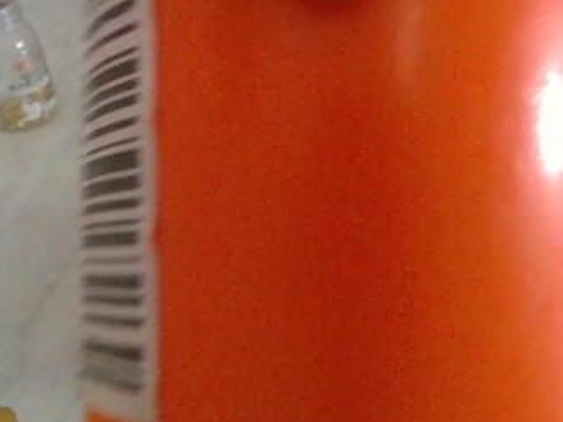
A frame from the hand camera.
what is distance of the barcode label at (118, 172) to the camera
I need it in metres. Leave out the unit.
0.06

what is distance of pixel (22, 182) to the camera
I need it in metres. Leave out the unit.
0.46

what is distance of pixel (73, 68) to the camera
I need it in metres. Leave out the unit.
0.57

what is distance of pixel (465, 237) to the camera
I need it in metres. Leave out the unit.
0.05

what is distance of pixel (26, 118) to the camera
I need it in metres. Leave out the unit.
0.50

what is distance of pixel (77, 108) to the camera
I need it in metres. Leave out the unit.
0.52

